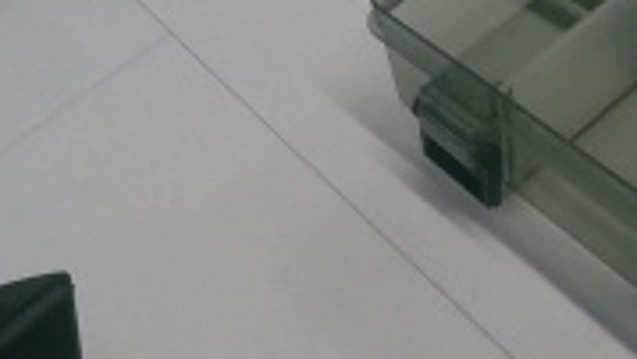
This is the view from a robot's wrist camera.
Nearer to camera: the surface at (243, 101), or the surface at (400, 332)? Reply in plain English.
Answer:
It's the surface at (400, 332).
Tell me the distance from the viewpoint to the surface at (311, 257). Measure in mm. Reply in plain English.
Answer:
Around 215 mm.
Who's farther from the camera here, the surface at (620, 300) or the surface at (218, 30)? Reply in plain English.
Answer:
The more distant is the surface at (218, 30).
